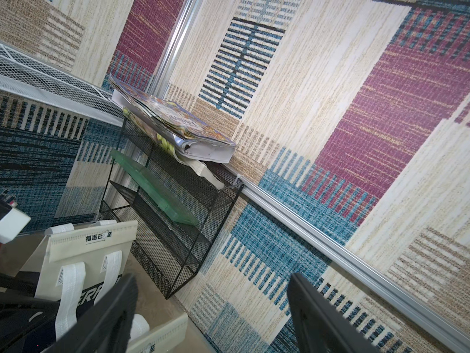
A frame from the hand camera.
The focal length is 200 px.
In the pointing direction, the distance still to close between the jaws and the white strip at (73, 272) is 0.10 m.
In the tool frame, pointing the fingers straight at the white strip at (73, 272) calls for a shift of 0.17 m left and 0.12 m down.
